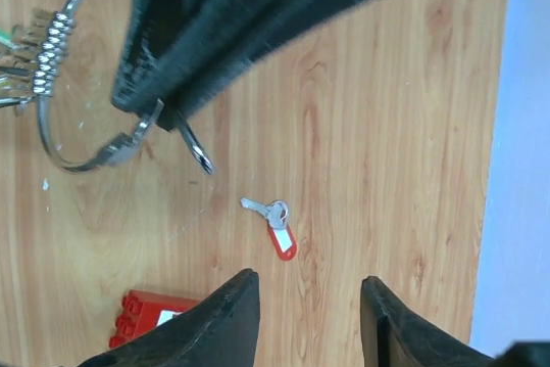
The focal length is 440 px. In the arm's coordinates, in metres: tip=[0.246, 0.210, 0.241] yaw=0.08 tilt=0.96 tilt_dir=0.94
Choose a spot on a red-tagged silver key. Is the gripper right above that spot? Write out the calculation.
Red-tagged silver key: pixel (276, 220)
Spot straight below the gripper: (103, 208)
Offset right in the picture ~ 0.146 m
Offset up in the picture ~ -0.027 m
Picture right, in the arm's axes = (cos(yaw), sin(yaw)) = (cos(0.08), sin(0.08)) = (0.997, 0.080)
Picture up, in the arm's axes = (-sin(yaw), cos(yaw)) = (-0.080, 0.997)
Move = offset right * picture right + offset up * picture up = 0.146 * (0.997, 0.080) + (-0.027) * (-0.080, 0.997) = (0.148, -0.015) m
Goal = tip + move = (0.246, 0.210) + (0.148, -0.015) = (0.394, 0.195) m
Length of the move = sqrt(0.148**2 + (-0.015)**2) = 0.149 m
Lined up (within 0.02 m)? 0.149 >= 0.02, so no
